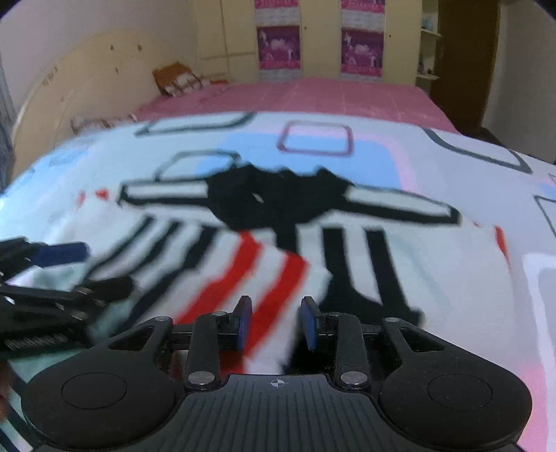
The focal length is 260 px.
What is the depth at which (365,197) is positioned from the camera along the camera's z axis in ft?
0.812

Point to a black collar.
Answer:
(278, 216)

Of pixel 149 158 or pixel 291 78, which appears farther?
pixel 291 78

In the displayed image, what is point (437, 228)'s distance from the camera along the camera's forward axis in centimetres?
20.8

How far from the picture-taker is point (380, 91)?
133.9cm

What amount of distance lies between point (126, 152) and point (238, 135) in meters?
0.208

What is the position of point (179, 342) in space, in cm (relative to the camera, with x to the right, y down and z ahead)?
(-3.4, 3.6, 8.3)

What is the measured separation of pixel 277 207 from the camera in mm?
248

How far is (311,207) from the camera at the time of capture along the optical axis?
24.4cm

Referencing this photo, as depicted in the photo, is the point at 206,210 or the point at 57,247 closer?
the point at 57,247

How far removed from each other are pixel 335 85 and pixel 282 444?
5.835 ft

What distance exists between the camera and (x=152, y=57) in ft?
4.351

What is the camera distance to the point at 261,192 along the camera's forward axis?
0.265m

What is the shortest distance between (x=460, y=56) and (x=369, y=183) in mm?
2971

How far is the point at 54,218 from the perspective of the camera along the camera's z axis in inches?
10.69

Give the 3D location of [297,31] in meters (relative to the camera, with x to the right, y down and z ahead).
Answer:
(0.199, -1.847, 1.708)

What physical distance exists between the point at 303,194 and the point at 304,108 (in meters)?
1.042

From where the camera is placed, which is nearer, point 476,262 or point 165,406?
point 165,406
